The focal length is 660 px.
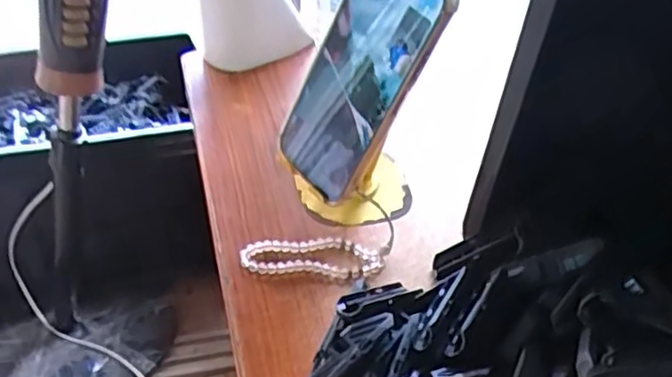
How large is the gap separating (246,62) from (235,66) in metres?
0.01

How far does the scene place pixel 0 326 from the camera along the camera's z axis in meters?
1.04

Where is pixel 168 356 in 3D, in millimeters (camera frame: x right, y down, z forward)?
(-279, 278, 1060)

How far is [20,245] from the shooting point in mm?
1033

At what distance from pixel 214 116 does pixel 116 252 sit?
0.59m

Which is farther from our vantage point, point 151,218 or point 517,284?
point 151,218

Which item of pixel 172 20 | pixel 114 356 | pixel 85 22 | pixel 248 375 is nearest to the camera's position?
pixel 248 375

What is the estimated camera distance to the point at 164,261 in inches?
45.62

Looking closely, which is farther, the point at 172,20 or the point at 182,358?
the point at 172,20

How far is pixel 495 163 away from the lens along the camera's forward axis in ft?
1.47

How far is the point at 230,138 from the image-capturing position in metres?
0.60

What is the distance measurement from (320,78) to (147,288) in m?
0.80

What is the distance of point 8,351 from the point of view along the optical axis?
1006 millimetres

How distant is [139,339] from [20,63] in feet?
1.73

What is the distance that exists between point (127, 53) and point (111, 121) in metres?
0.14

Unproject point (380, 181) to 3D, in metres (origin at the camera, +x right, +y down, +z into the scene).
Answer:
(0.035, -0.004, 0.555)

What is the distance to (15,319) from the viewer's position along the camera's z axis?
1056 mm

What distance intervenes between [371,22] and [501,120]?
4.39 inches

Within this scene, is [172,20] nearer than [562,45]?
No

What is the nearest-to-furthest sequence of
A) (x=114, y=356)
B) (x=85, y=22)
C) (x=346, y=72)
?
1. (x=346, y=72)
2. (x=85, y=22)
3. (x=114, y=356)

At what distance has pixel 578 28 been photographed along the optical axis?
41.1 centimetres

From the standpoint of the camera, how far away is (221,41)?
2.282 ft

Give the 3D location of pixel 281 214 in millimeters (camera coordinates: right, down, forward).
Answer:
(-44, 22, 523)
